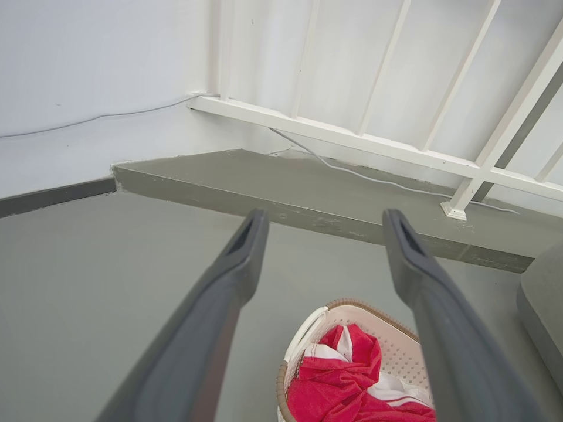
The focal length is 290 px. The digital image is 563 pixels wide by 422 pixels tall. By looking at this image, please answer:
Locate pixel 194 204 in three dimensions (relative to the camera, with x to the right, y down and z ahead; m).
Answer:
(-0.237, -0.020, 0.818)

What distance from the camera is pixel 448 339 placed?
0.189 feet

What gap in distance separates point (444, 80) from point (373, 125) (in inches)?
10.47

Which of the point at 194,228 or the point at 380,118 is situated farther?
the point at 380,118

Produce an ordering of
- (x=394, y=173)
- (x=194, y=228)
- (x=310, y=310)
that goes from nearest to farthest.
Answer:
(x=310, y=310) → (x=194, y=228) → (x=394, y=173)

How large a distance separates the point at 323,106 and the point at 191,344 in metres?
1.00

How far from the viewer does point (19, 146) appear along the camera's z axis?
2.076 feet

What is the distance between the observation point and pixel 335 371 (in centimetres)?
46.0

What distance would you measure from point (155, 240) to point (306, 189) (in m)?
0.42

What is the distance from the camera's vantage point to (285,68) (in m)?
0.87

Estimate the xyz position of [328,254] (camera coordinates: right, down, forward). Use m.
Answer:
(0.125, 0.114, 0.759)

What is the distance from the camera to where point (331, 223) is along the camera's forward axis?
795 millimetres

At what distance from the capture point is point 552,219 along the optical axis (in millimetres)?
1012

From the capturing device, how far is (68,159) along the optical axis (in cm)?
70.6

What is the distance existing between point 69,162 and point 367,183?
82.7 centimetres

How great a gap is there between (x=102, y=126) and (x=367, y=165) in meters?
0.84

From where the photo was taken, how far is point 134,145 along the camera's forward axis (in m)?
0.77

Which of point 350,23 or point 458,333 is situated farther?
point 350,23

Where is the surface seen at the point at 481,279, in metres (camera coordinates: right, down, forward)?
(0.587, 0.204, 0.774)

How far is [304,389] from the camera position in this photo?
44.4 centimetres

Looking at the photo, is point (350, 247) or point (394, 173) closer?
point (350, 247)

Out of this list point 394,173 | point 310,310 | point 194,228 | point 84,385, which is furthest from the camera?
point 394,173

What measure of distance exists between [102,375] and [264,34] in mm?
836
